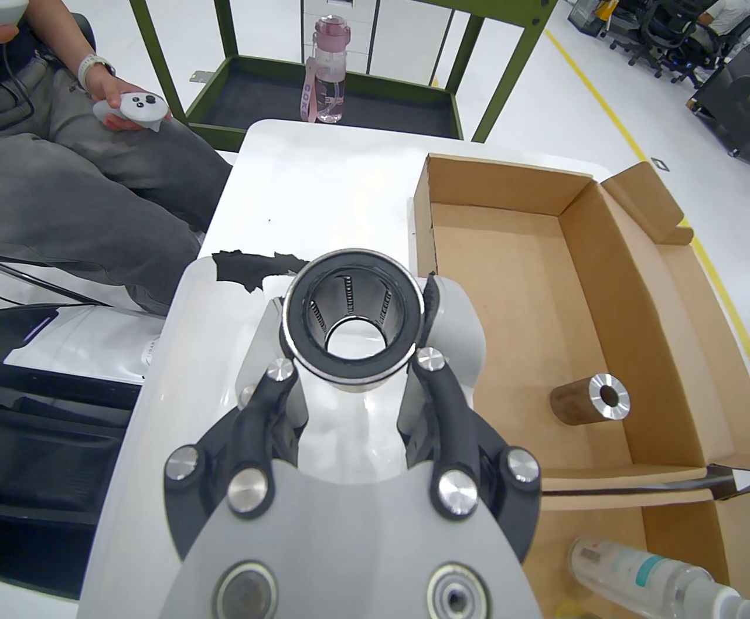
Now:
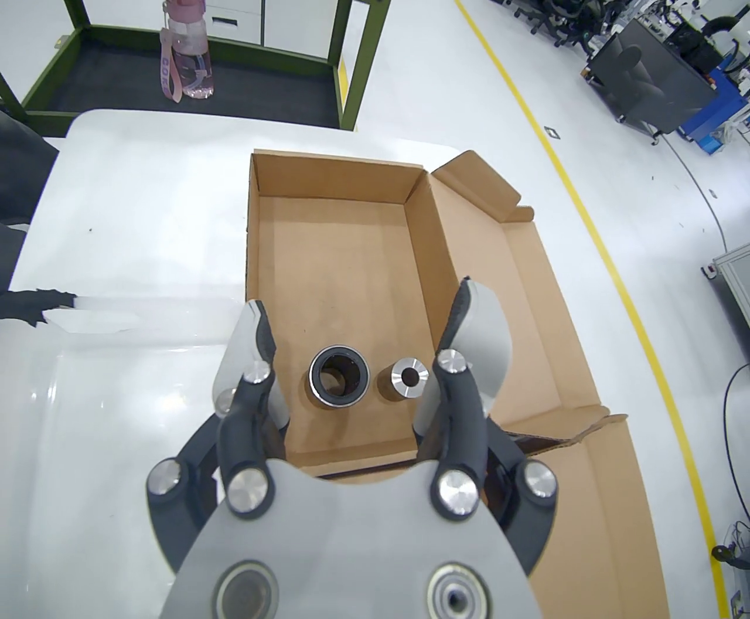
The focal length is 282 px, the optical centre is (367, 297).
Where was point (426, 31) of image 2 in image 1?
hidden
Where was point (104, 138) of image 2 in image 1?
[278, 143]
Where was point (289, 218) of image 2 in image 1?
[447, 223]
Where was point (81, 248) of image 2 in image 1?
[261, 236]
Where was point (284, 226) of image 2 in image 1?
[442, 231]
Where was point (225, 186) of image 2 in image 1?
[384, 190]
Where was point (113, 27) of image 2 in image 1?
[258, 58]
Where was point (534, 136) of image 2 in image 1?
hidden
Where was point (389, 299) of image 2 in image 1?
[553, 313]
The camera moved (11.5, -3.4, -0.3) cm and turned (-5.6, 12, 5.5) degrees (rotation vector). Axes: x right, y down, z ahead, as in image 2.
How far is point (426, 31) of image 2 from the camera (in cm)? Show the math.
Same point in image 1: hidden, so can't triangulate
Depth by eye ≈ 198.0 cm
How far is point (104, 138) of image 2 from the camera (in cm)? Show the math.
Same point in image 1: (278, 143)
Lens distortion: too large to triangulate
Depth by eye ≈ 34.5 cm
